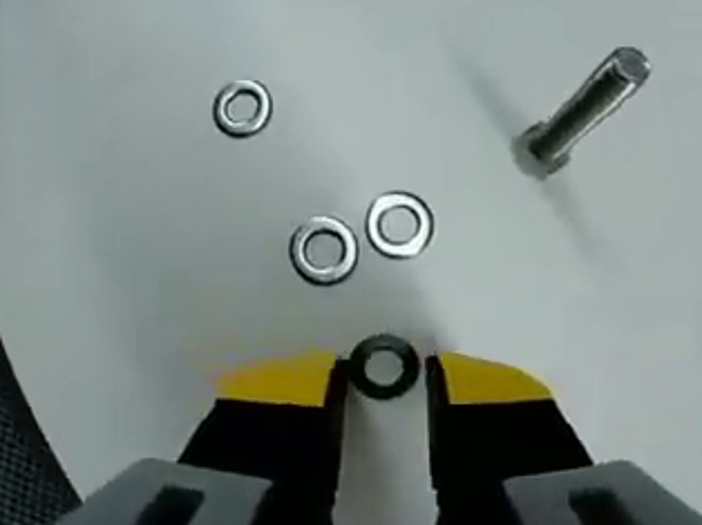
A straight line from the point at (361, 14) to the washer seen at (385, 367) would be 11 centimeters long.
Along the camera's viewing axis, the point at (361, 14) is 14 centimeters out.
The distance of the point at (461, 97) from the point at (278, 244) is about 7 centimeters.
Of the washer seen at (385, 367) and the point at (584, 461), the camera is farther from the washer seen at (385, 367).
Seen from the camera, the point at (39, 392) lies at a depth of 14 centimeters.
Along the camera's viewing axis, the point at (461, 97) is 14 centimeters out.
